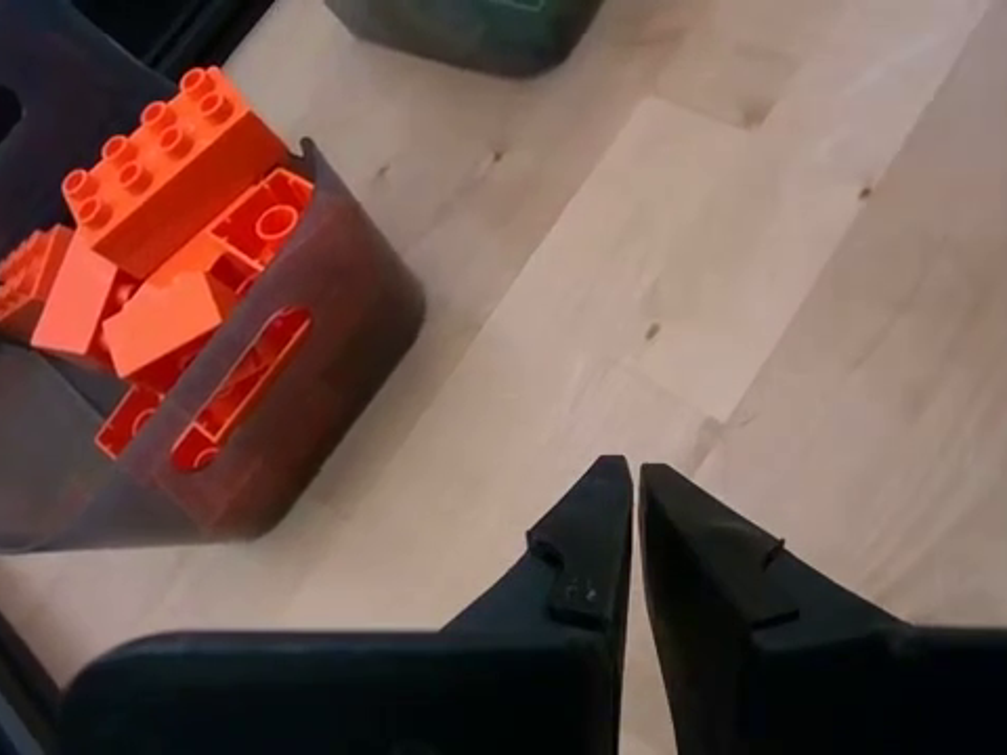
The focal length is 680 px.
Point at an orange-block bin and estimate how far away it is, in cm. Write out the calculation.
Pixel: (170, 175)
Endpoints: (88, 242), (248, 106)
Apparent size = √((248 − 88)² + (242 − 106)²) = 210 px
True size ≈ 6.3 cm
Depth = focal length × true size / apparent size = 680 × 6.3 / 210 = 20.4 cm
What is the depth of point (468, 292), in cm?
25.6
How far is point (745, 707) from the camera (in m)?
0.06
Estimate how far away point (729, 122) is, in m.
0.25
